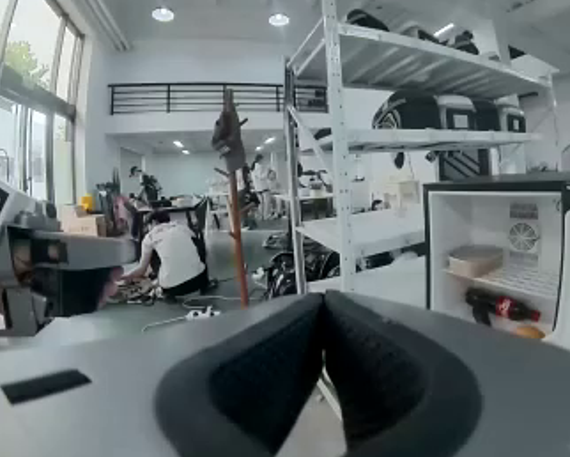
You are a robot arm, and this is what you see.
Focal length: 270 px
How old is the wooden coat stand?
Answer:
Can't tell from the photo
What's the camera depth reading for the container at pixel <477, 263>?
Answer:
About 62 centimeters.
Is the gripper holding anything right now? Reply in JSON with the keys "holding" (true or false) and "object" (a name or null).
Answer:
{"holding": false, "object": null}
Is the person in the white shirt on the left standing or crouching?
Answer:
Crouching
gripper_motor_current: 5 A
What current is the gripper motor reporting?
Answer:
The gripper motor is reporting a current of 5 A.
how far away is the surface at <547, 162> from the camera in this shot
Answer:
About 317 centimeters.
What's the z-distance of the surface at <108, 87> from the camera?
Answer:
About 568 centimeters.
